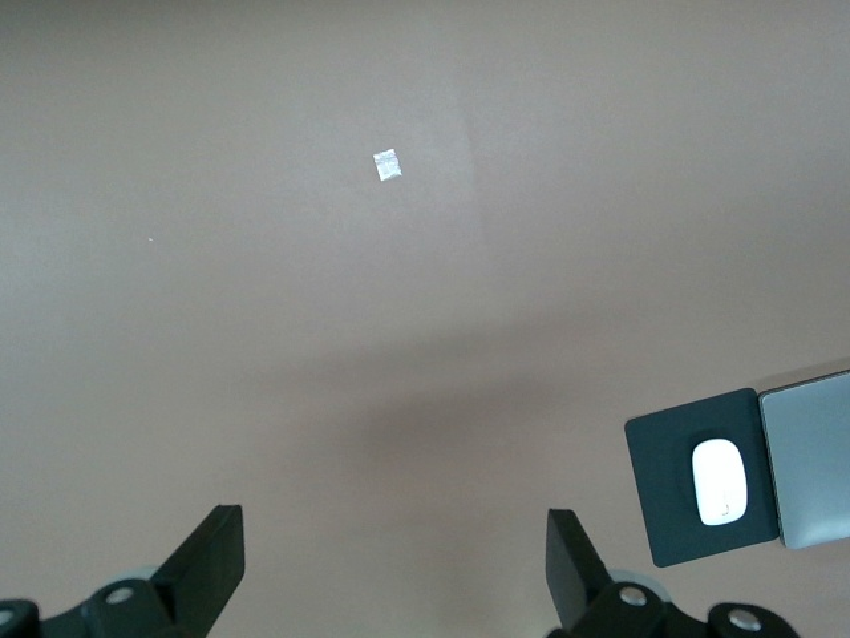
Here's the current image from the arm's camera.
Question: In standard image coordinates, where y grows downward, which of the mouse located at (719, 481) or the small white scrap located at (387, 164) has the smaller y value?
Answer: The small white scrap.

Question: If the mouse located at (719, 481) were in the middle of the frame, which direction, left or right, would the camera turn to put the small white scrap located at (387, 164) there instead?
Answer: Left.

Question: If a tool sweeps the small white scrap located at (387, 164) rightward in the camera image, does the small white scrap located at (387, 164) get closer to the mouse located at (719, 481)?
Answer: Yes.

